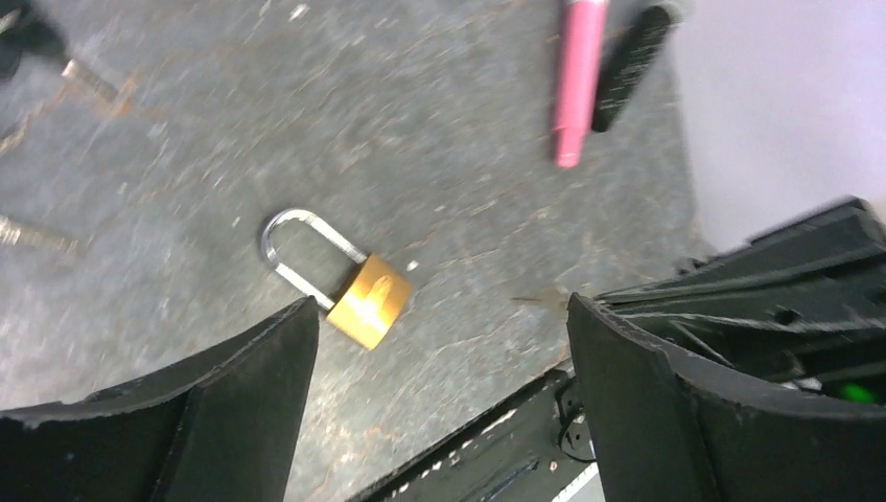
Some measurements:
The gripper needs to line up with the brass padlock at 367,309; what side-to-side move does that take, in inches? 2.3 inches left to line up with the brass padlock at 367,309.
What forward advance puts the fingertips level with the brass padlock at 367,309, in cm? 9.7 centimetres or so.
